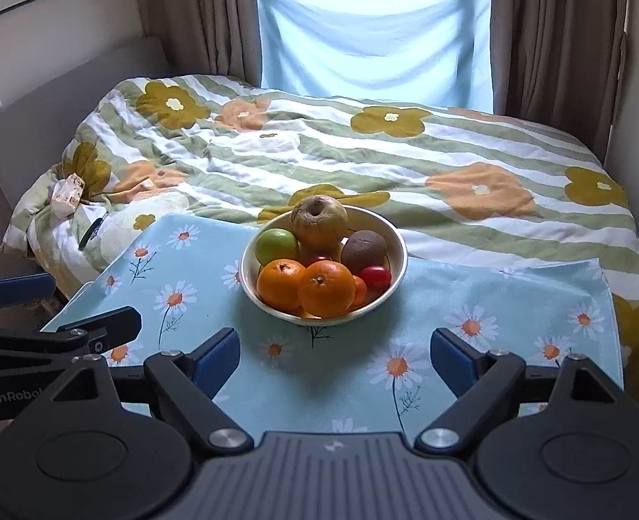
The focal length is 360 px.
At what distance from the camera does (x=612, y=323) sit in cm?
31.9

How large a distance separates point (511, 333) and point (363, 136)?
0.896 meters

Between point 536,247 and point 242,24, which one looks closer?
point 536,247

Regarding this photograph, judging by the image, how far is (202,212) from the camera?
87.6cm

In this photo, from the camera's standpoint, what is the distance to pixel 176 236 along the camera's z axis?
53.8 cm

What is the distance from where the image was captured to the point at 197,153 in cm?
116.4

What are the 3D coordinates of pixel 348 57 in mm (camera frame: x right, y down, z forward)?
(127, -940, 1493)

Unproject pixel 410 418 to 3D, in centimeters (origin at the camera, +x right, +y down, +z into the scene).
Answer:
(8.3, 14.7, 30.5)

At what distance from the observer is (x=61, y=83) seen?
1.054 meters

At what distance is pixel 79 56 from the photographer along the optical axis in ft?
3.778

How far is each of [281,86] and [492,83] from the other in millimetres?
1039

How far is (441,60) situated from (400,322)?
1.434 metres

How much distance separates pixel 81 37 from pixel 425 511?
6.049 ft

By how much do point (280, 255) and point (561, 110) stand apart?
1.388m

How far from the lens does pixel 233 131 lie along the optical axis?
1.258 m

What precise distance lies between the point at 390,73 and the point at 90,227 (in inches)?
54.08

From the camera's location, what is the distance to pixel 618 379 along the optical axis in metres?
0.267

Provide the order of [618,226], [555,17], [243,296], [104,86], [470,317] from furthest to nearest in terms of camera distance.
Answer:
[104,86] > [555,17] > [618,226] > [243,296] > [470,317]

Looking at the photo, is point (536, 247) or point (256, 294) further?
point (536, 247)

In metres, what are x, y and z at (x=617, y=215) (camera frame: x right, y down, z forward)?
(0.748, -0.106, 0.675)

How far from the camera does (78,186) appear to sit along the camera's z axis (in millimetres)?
1005

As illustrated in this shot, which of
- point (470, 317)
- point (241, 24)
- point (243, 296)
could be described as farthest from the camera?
point (241, 24)

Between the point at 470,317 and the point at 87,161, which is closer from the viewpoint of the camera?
the point at 470,317
